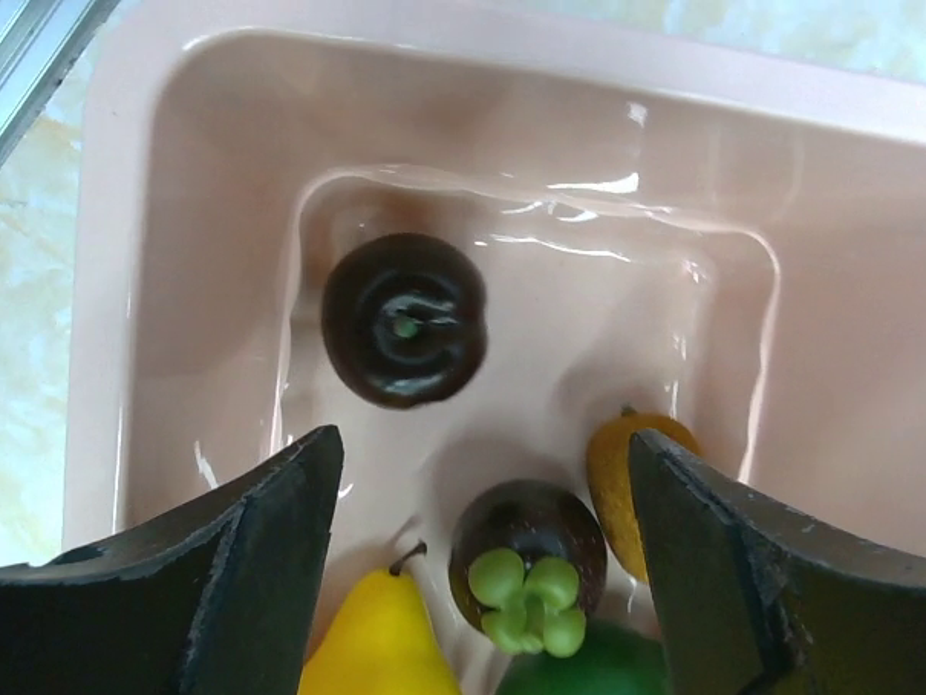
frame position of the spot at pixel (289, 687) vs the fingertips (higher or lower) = lower
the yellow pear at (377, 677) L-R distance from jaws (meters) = left: 0.040
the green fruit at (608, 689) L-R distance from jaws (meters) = right: 0.047
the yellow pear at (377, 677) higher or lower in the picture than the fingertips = lower
